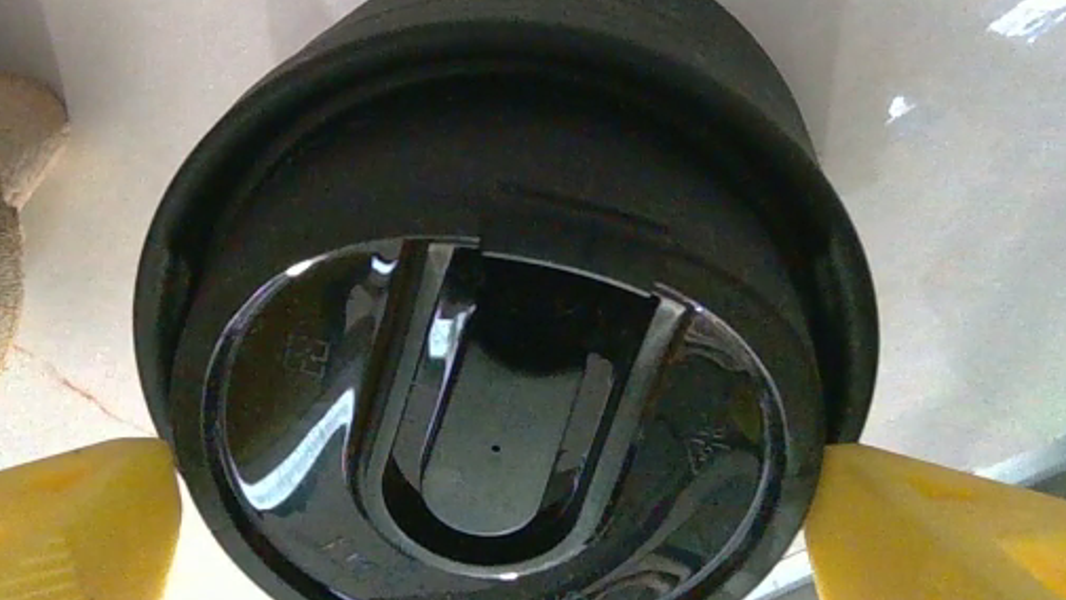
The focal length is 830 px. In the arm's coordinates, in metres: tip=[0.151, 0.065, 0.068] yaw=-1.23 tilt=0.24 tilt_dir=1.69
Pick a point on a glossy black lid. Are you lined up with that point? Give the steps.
Glossy black lid: pixel (486, 377)
Where the gripper would land: (493, 480)
Error right in the image ≈ 0.000 m
Error up in the image ≈ 0.018 m
Image right, in the arm's axes = (cos(yaw), sin(yaw)) = (cos(-1.23), sin(-1.23)) = (0.334, -0.942)
Image up, in the arm's axes = (-sin(yaw), cos(yaw)) = (0.942, 0.334)
Move = error right × image right + error up × image up = 0.000 × (0.334, -0.942) + 0.018 × (0.942, 0.334) = (0.017, 0.006) m
Target = tip + move = (0.151, 0.065) + (0.017, 0.006) = (0.168, 0.071) m
Length of the move = √(0.017² + 0.006²) = 0.018 m
Lined up (within 0.02 m)? 0.018 < 0.02, so yes
